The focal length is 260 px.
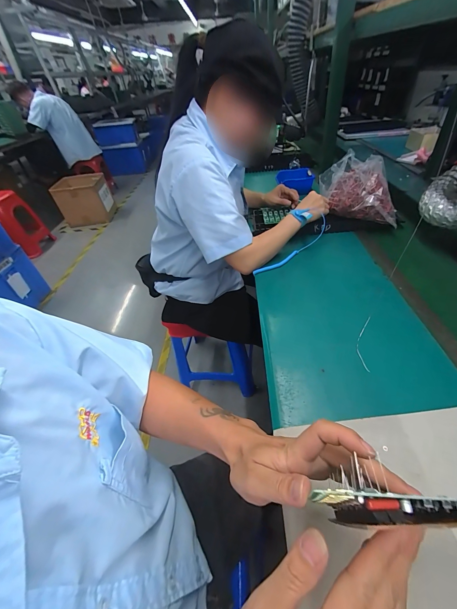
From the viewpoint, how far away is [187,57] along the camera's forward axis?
1.915 feet

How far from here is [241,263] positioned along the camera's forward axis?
2.004ft

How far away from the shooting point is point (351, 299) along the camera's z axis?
518 mm

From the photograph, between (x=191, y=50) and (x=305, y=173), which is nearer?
(x=191, y=50)

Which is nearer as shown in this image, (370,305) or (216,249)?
(370,305)

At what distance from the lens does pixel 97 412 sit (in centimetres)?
30.2

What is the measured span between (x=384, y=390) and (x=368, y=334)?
0.114 m

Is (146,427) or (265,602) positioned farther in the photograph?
(146,427)

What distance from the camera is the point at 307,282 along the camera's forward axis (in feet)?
1.928

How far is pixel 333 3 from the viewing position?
1535 mm

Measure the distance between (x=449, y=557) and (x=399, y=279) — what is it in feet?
1.473

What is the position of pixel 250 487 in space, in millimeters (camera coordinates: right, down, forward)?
(22, 156, 225)

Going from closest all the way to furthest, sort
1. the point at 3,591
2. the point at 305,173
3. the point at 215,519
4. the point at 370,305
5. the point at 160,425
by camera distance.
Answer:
the point at 3,591, the point at 160,425, the point at 215,519, the point at 370,305, the point at 305,173

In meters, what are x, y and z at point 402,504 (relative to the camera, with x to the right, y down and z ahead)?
(0.094, 0.105, 0.130)

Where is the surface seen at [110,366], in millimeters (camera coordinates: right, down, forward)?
(-136, 71, 331)

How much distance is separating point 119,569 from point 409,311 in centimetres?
55.0

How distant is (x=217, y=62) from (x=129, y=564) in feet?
2.674

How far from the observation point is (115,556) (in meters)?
0.260

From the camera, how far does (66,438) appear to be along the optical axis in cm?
24.9

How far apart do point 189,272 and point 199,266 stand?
0.036 metres

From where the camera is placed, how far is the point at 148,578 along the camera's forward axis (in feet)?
0.927

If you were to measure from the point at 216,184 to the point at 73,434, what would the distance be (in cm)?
50.8

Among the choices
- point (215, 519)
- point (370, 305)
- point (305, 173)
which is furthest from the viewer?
point (305, 173)
